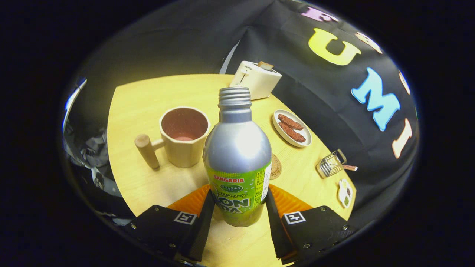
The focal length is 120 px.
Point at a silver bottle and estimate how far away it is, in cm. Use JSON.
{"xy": [237, 156], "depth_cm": 8.4}
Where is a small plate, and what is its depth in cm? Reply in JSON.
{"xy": [291, 128], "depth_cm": 45.5}
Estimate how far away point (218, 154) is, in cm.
8.7
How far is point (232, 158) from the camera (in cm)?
8.4
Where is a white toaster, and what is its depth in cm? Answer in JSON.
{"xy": [256, 78], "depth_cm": 40.8}
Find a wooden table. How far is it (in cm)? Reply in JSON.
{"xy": [156, 185], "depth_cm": 18.6}
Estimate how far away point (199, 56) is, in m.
0.69
